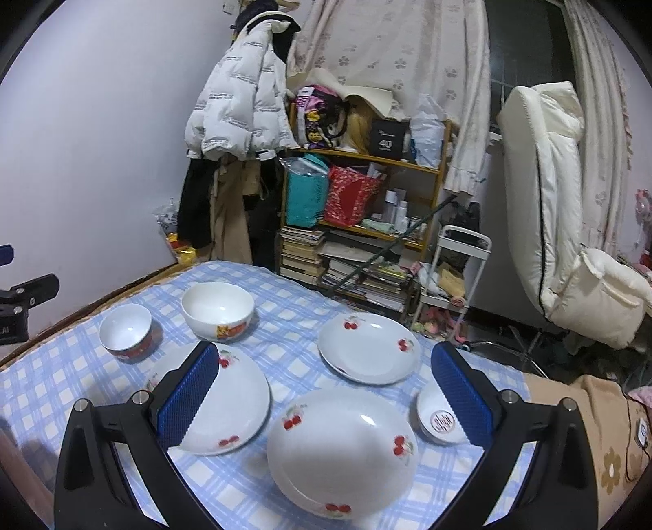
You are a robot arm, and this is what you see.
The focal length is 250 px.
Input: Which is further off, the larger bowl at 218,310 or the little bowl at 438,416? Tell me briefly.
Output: It's the larger bowl.
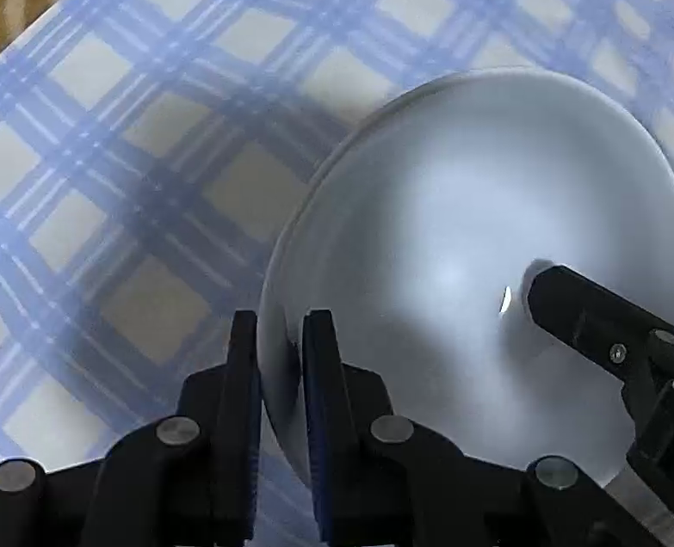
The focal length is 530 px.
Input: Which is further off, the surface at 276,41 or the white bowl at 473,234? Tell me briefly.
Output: It's the surface at 276,41.
